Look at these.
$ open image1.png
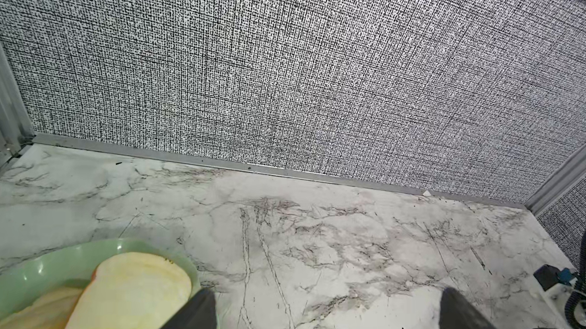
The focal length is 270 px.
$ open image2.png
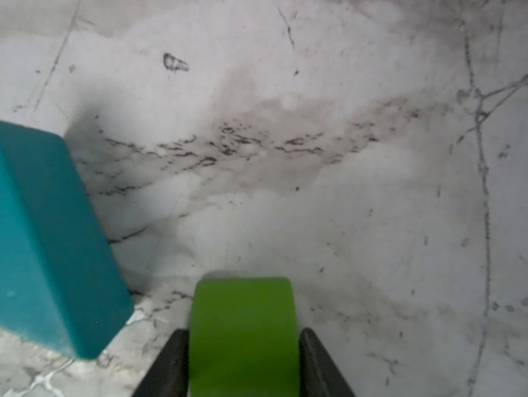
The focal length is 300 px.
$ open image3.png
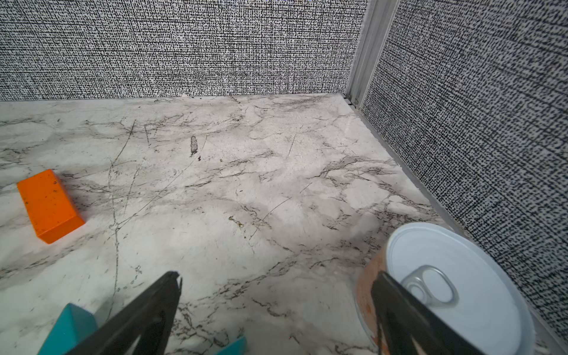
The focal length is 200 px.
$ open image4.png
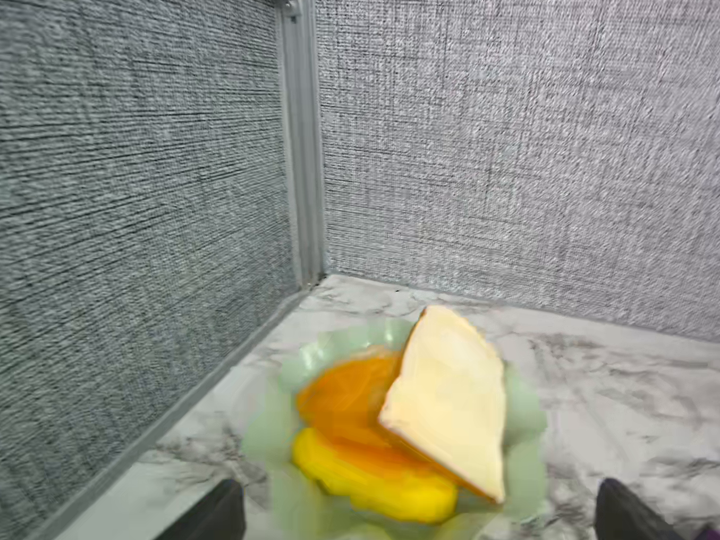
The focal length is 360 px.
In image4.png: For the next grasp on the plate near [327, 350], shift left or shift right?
Left

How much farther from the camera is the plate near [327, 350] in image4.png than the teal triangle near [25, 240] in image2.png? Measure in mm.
280mm

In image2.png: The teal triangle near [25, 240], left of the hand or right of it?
Left

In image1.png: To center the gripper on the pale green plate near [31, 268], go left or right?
Left

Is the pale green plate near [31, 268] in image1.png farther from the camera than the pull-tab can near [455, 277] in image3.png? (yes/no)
Yes

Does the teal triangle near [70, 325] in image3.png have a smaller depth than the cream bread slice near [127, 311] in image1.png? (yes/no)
Yes

